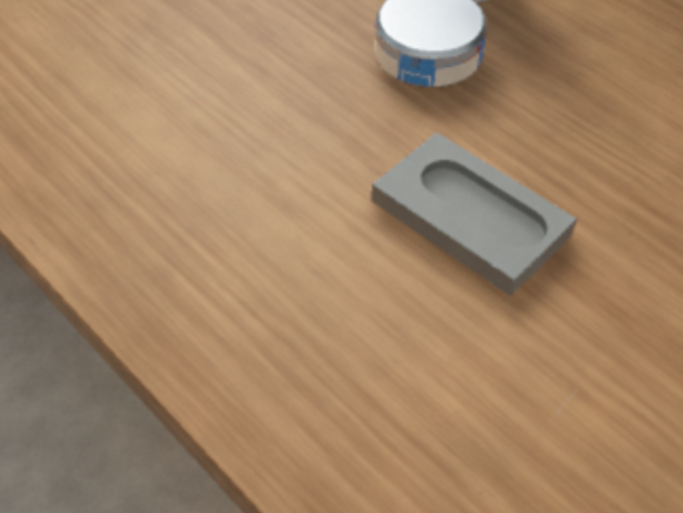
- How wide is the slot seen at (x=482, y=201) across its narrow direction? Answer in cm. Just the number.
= 3.4
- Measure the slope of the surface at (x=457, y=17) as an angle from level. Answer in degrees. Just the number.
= 0
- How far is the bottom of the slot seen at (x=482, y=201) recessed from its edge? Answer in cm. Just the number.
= 0.8
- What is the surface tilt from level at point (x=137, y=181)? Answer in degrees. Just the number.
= 0
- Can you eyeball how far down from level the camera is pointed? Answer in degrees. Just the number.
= 51
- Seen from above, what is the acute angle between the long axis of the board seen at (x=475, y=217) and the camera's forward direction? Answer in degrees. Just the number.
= 47
